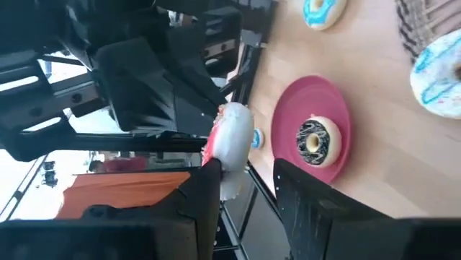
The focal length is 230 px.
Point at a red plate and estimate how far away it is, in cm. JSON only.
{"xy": [311, 97], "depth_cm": 42.5}
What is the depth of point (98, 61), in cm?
12.5
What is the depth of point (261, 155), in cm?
59.5
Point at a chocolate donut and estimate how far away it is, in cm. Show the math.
Position in the image: (318, 134)
Endpoints: (318, 116), (318, 167)
Size in pixels = 167 - 116 = 51 px
Real size ≈ 8.2 cm
Distance from the camera = focal length * real size / size in pixels = 230 * 8.2 / 51 = 37.0 cm
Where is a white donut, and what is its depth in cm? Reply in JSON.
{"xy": [318, 22], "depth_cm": 39.3}
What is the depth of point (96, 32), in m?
0.141
